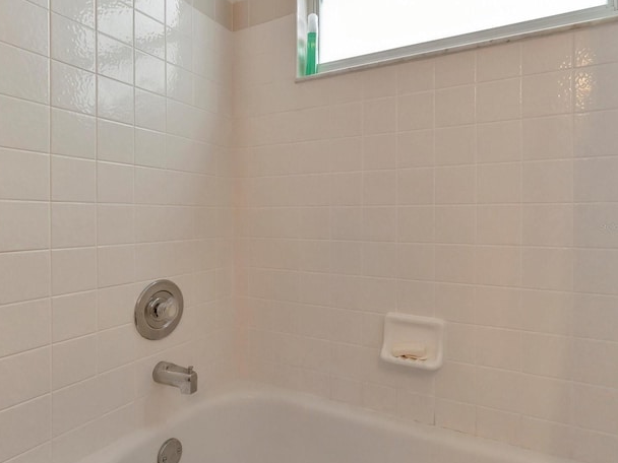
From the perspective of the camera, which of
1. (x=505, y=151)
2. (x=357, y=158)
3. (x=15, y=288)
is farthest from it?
(x=357, y=158)

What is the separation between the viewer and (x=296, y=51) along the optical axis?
1.45 meters

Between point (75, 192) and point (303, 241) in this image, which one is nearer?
point (75, 192)

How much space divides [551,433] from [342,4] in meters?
1.62

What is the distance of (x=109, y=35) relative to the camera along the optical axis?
1087 mm

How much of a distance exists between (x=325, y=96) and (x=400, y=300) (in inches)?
29.8

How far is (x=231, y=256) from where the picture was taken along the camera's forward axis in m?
1.58

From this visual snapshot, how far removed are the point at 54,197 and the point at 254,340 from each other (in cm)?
90

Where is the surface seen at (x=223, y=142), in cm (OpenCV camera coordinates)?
(-34, -35, 154)

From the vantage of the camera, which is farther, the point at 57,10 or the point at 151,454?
the point at 151,454

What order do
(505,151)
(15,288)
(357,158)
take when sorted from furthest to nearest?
(357,158) > (505,151) > (15,288)

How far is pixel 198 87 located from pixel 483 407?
143cm

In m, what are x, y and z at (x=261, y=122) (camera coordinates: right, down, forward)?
(-0.19, -0.43, 1.52)

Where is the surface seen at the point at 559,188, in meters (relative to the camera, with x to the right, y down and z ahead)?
(0.69, -0.12, 1.07)

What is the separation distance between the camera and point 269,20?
59.3 inches

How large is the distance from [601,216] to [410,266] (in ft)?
1.74

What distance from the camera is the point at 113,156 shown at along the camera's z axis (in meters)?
1.11

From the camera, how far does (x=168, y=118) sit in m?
1.29

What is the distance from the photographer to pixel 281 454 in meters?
1.40

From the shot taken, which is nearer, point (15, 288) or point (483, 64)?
point (15, 288)

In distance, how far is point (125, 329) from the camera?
45.6 inches

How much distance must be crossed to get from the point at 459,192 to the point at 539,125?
0.28 metres

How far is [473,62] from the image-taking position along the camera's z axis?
1159 mm
